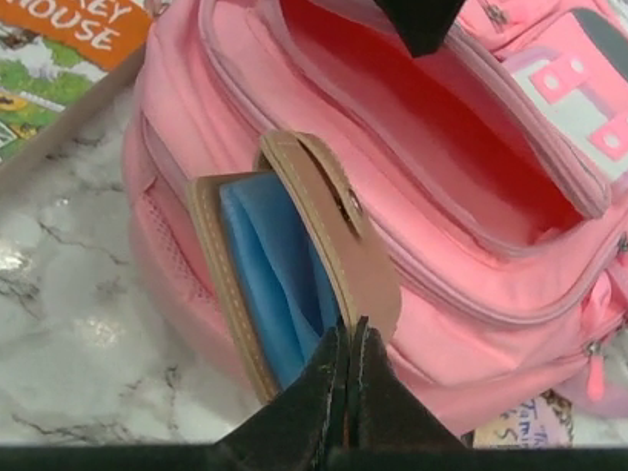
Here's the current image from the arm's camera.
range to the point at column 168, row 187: 31.0 centimeters
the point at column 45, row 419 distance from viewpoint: 32.7 centimeters
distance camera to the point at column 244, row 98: 29.5 centimeters
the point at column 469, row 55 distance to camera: 26.3 centimeters
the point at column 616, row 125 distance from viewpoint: 42.3 centimeters
